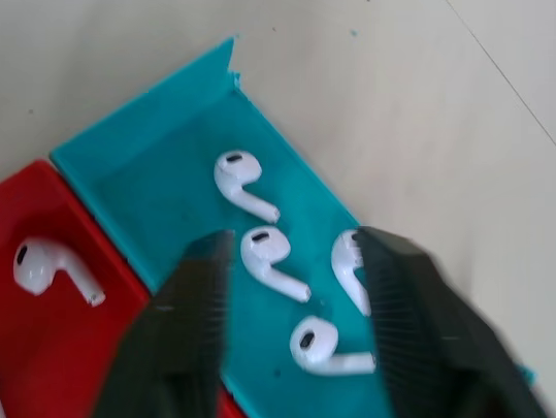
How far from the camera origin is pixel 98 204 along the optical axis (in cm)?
15.0

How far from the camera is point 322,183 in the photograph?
0.586ft

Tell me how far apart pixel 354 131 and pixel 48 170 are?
0.415 ft

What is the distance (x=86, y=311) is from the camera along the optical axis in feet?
0.494

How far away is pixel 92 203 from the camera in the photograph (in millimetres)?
146

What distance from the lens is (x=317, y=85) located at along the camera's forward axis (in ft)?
0.620

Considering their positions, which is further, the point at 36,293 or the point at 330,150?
the point at 330,150

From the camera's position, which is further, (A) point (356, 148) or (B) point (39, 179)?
(A) point (356, 148)

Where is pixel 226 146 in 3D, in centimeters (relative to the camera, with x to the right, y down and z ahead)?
(-2.2, -2.7, 17.6)

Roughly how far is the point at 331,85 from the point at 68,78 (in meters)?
0.114

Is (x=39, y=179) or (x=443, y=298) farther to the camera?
(x=39, y=179)

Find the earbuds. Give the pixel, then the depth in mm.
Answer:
(261, 257), 156 mm

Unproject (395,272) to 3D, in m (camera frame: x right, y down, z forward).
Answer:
(0.022, 0.012, 0.076)

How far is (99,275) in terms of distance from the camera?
0.503ft

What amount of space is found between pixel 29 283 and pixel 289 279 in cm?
9.1

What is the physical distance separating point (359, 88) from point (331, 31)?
0.032 meters

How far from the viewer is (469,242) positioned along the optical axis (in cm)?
18.7

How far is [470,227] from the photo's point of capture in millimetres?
189
